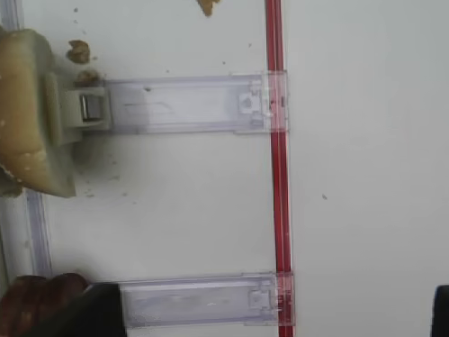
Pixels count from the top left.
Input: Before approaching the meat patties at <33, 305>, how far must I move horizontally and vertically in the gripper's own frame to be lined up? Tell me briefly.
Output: You'd move 5.5 inches left and 3.0 inches down.
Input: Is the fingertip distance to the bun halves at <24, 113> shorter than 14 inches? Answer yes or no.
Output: Yes
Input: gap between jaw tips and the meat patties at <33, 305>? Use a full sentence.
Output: The gap between the jaw tips and the meat patties at <33, 305> is about 7.7 inches.
